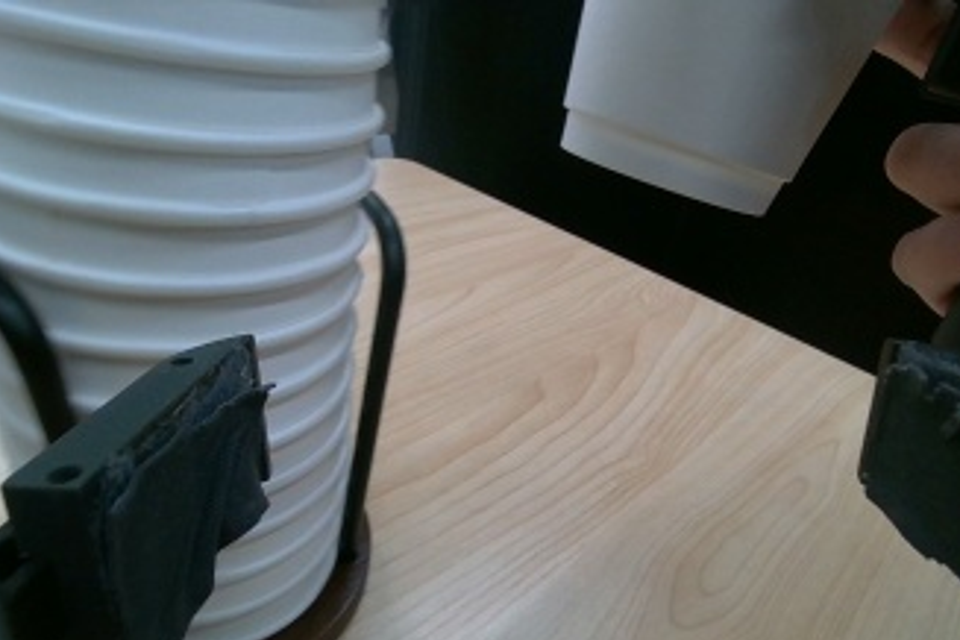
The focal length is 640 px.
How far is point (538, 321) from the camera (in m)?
0.401
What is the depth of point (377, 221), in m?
0.163
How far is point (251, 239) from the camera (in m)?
0.120
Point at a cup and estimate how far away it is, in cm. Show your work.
Location: (708, 80)
Edges: (568, 107), (835, 107)
Size in the image = 835 − 568 = 267 px
Real size ≈ 6.0 cm
Distance from the camera = focal length × real size / size in the image = 640 × 6.0 / 267 = 14.4 cm
